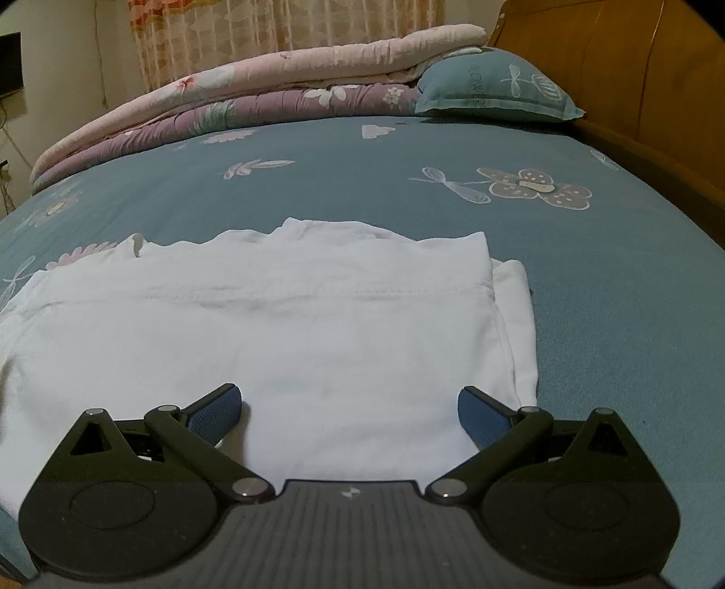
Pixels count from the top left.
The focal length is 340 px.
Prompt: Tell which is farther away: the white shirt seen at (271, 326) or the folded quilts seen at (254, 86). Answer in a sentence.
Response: The more distant is the folded quilts.

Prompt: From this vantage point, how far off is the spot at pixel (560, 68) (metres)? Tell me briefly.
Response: Close to 0.608 meters.

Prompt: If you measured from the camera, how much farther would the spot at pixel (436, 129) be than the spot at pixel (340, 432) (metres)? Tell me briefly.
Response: 0.459 meters.

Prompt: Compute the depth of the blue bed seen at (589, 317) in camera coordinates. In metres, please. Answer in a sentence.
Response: That's 0.169 meters.

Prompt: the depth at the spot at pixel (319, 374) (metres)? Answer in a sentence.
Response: That's 0.145 meters.

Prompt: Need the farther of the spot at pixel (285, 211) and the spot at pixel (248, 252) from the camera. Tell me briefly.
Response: Probably the spot at pixel (285, 211).

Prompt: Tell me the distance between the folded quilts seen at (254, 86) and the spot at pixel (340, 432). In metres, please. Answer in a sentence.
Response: It comes to 0.931 meters.

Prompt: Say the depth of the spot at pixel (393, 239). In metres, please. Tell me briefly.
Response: Depth: 0.220 meters.

